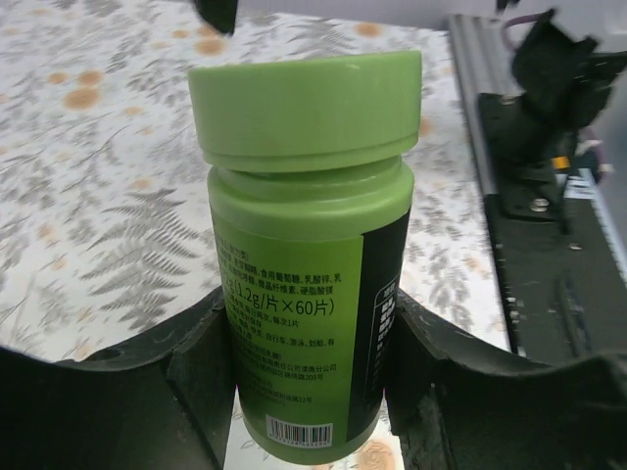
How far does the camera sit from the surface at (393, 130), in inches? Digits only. 2.8
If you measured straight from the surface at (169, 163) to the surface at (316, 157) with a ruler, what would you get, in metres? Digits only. 0.381
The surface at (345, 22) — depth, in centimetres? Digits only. 59.0
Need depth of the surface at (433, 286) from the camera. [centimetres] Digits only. 35.0
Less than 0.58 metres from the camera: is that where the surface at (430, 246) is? Yes.
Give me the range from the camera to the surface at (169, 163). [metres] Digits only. 0.409
